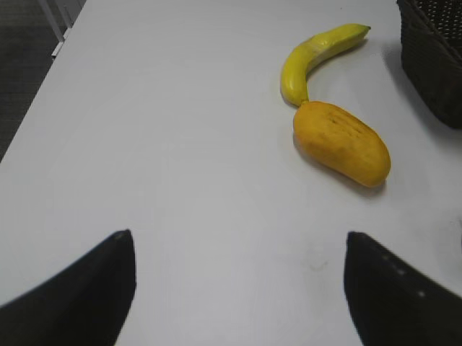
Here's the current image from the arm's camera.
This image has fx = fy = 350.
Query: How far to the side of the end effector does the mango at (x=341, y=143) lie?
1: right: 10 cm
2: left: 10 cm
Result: 1
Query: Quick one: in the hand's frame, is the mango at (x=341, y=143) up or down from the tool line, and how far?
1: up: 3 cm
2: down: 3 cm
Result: 2
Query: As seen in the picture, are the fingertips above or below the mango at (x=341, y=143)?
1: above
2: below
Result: 2
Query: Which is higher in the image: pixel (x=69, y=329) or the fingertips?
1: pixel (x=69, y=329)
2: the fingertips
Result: 2
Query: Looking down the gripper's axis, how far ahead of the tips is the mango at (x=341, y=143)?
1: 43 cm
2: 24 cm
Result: 2
